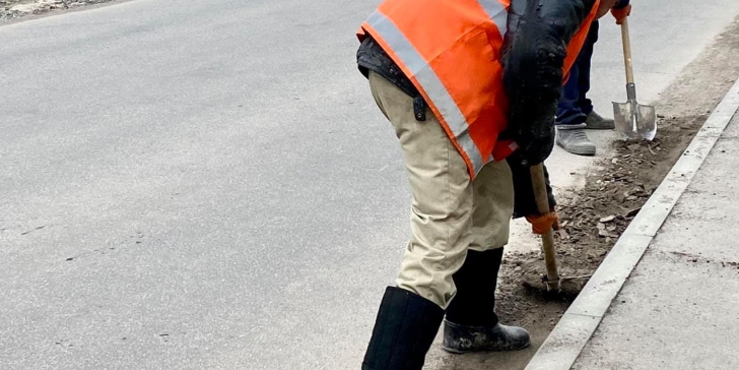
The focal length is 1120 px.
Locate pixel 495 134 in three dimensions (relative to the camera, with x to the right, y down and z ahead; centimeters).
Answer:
(39, -15, 345)

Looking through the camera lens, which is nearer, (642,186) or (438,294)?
(438,294)

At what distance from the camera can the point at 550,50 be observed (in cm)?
325

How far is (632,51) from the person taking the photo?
9.96 m

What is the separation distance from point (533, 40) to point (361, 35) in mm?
554

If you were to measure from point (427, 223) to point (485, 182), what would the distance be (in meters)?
0.48

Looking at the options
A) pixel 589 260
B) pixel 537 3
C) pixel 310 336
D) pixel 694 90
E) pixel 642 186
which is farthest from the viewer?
pixel 694 90

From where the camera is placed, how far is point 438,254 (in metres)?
3.40

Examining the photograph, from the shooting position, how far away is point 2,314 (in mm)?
4376

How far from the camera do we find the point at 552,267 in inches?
176

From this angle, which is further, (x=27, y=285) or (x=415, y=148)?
(x=27, y=285)

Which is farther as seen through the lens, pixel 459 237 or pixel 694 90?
pixel 694 90

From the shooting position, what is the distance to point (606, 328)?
4040 mm

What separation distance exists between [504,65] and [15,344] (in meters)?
2.11

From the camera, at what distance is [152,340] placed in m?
4.18

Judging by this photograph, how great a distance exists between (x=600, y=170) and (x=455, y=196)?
3390 millimetres

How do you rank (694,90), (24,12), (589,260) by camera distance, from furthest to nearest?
1. (24,12)
2. (694,90)
3. (589,260)

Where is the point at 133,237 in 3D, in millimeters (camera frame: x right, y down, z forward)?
(-1115, 247, 5269)

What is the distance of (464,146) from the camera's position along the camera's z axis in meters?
3.32

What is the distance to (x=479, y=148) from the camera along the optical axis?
133 inches

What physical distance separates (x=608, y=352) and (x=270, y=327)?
1294 millimetres

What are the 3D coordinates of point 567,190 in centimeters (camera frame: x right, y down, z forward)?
(108, 3, 617)

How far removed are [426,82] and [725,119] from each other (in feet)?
14.2
